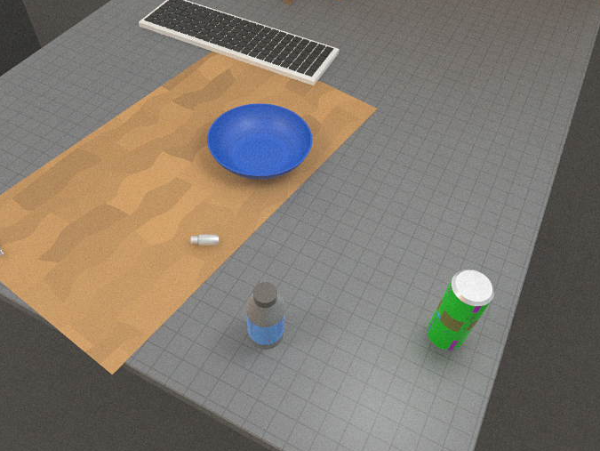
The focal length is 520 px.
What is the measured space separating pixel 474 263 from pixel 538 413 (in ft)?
2.910

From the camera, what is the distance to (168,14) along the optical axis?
1188 millimetres

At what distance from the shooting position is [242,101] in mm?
1039

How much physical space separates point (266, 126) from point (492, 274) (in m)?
0.476

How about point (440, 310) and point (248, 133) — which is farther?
point (248, 133)

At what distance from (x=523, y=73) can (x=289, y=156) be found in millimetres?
579

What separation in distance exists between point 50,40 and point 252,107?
76.33 inches

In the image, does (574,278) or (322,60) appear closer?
(322,60)

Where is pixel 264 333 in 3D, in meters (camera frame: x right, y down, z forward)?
(-0.047, 0.141, 0.678)

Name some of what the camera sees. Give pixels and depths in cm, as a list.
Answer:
- bottle [265,317]: 65.3 cm
- can [460,309]: 64.2 cm
- plug [205,239]: 80.6 cm
- bowl [260,140]: 96.6 cm

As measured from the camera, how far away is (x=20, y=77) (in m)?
1.055

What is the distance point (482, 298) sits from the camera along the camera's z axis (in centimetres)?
62.8

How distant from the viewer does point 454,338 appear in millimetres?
695

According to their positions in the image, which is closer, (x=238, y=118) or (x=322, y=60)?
(x=238, y=118)

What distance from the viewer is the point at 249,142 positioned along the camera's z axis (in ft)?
3.157

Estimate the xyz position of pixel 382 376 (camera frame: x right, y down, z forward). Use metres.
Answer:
(0.112, 0.205, 0.701)

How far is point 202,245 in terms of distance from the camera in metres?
0.812

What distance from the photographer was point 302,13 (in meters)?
1.249
